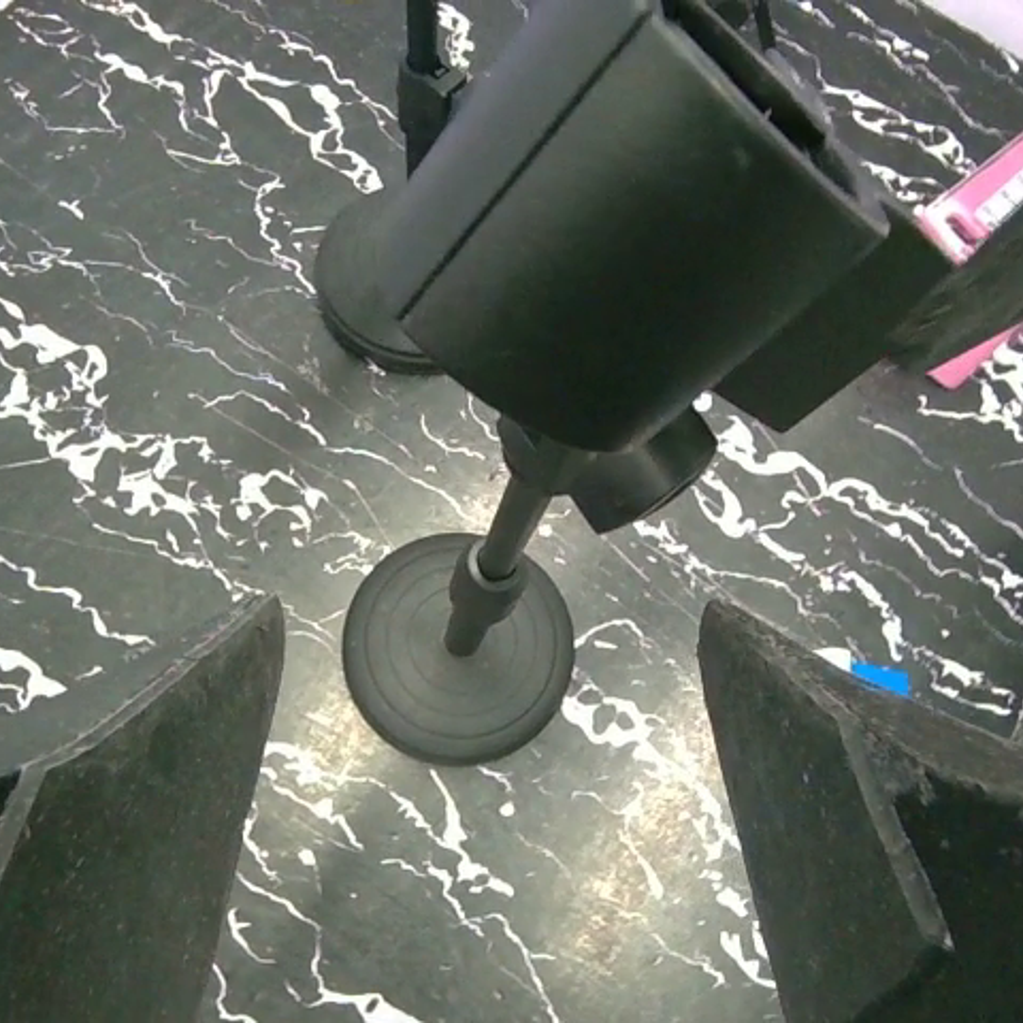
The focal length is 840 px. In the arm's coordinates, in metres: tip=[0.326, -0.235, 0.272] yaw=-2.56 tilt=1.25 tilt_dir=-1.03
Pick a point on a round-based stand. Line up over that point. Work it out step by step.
Round-based stand: at (457, 712)
Where the gripper would land: (425, 758)
Gap right in the image ≈ 0.013 m
Gap up in the image ≈ 0.020 m
Image right, in the arm's axes = (cos(yaw), sin(yaw)) = (cos(-2.56), sin(-2.56)) = (-0.836, -0.549)
Image up, in the arm's axes = (-sin(yaw), cos(yaw)) = (0.549, -0.836)
Move = gap right · image right + gap up · image up = 0.013 · (-0.836, -0.549) + 0.020 · (0.549, -0.836) = (0.000, -0.024) m
New position = tip + move = (0.326, -0.235) + (0.000, -0.024) = (0.326, -0.259) m
Length of the move = √(0.000² + (-0.024)²) = 0.024 m
Lined up already (within 0.02 m)? 0.024 ≥ 0.02, so no
